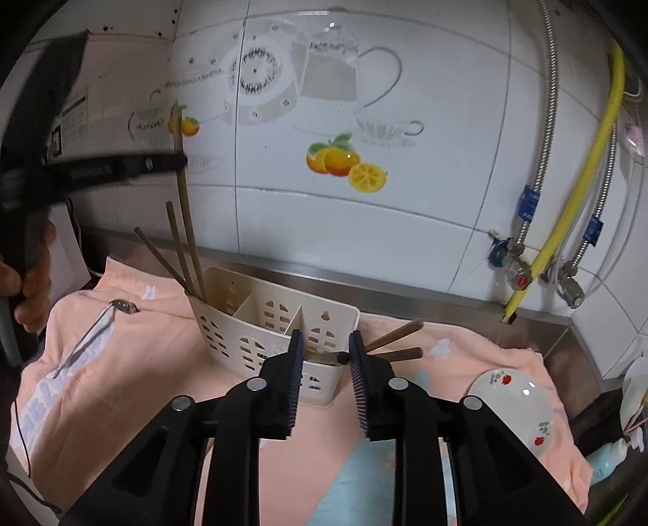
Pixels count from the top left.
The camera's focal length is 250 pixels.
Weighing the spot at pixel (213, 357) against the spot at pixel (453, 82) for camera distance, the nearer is the spot at pixel (453, 82).
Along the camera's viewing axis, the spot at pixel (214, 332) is 272 millimetres out.
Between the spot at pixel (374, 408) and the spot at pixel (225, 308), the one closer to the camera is the spot at pixel (374, 408).
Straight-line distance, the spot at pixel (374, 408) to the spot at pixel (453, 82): 315 millimetres.
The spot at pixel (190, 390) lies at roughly 289 millimetres from the camera.
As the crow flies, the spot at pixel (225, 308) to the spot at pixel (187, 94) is 313 millimetres.
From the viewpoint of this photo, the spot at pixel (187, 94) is 242 millimetres away.
